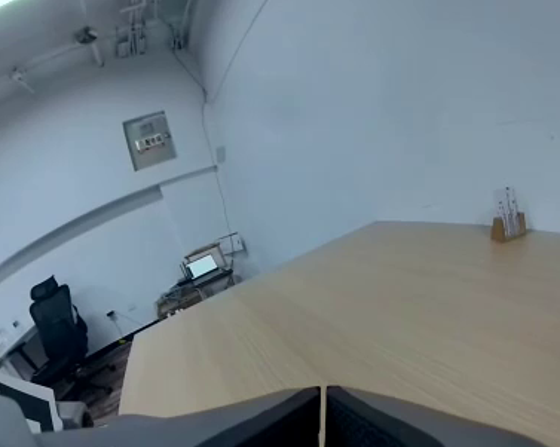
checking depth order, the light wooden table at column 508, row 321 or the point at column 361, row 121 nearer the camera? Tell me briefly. Should be the light wooden table at column 508, row 321.
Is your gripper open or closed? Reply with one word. Closed
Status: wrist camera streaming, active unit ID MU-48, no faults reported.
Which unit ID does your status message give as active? The active unit ID is MU-48.
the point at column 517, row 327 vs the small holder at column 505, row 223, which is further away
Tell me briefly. It would be the small holder at column 505, row 223.
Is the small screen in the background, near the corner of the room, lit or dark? The small screen is lit.
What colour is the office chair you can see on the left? The office chair is black.
